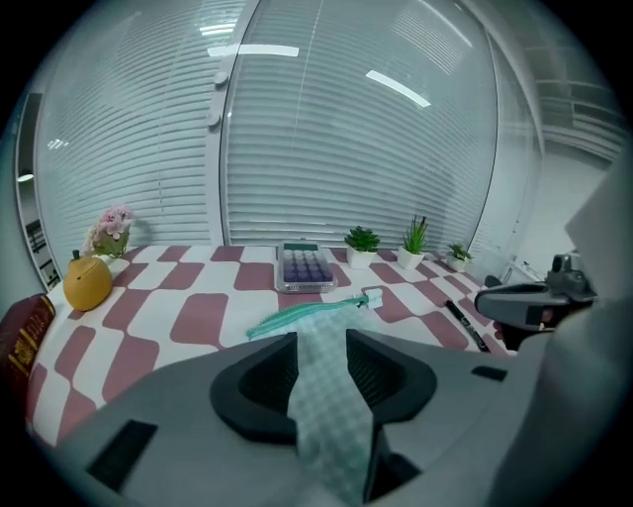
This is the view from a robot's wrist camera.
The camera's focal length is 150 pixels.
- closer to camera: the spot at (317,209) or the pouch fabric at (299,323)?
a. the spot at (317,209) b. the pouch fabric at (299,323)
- b
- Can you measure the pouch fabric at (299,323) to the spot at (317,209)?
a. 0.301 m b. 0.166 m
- a
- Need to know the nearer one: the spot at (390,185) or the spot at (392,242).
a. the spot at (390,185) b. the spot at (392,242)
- a
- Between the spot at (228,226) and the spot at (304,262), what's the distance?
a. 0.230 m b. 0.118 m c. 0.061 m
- a
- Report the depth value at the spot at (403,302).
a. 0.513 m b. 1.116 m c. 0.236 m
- c
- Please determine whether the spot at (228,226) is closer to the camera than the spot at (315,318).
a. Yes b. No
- b
